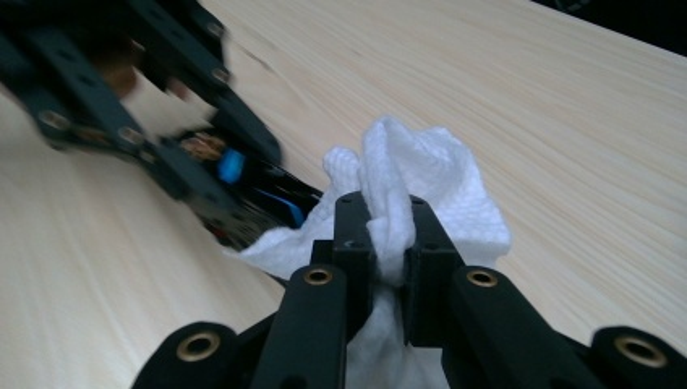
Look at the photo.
What is the distance between the camera and the spot at (415, 265)?
Options: 0.216 m | 0.108 m | 0.152 m | 0.076 m
Answer: 0.076 m
Could you estimate how far the spot at (300, 89) is from the camera?
Options: 0.293 m | 0.139 m | 0.616 m
Answer: 0.293 m
Tell me the distance from the viewpoint to the spot at (449, 86).
Options: 0.303 m | 0.095 m | 0.140 m | 0.206 m
Answer: 0.303 m
Camera distance of the spot at (68, 148)?
Options: 0.028 m | 0.275 m | 0.060 m | 0.128 m
Answer: 0.128 m
Camera distance of the spot at (451, 31)?
Options: 0.371 m | 0.542 m | 0.790 m | 0.255 m
Answer: 0.371 m
i need the depth for the spot at (572, 329)
Options: 0.554 m | 0.374 m | 0.252 m | 0.170 m
Answer: 0.170 m
